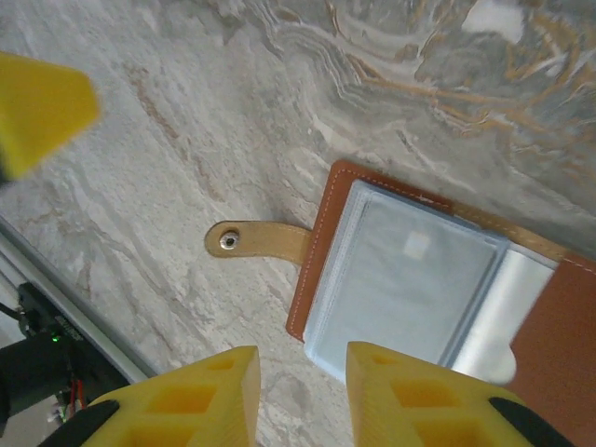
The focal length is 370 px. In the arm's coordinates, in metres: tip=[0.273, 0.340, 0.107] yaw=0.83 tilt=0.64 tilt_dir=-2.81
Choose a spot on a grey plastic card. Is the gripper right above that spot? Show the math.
Grey plastic card: at (408, 270)
Where the gripper would land: (398, 283)
Error right in the picture ≈ 0.004 m
Error up in the picture ≈ 0.006 m
Picture right, in the arm's axes = (cos(yaw), sin(yaw)) = (cos(0.83), sin(0.83)) = (0.675, 0.738)
Picture up, in the arm's axes = (-sin(yaw), cos(yaw)) = (-0.738, 0.675)
Move = error right × picture right + error up × picture up = 0.004 × (0.675, 0.738) + 0.006 × (-0.738, 0.675) = (-0.002, 0.007) m
New position = tip + move = (0.273, 0.340) + (-0.002, 0.007) = (0.271, 0.347) m
Length of the move = √((-0.002)² + 0.007²) = 0.007 m
Lined up (within 0.02 m)? 0.007 < 0.02, so yes
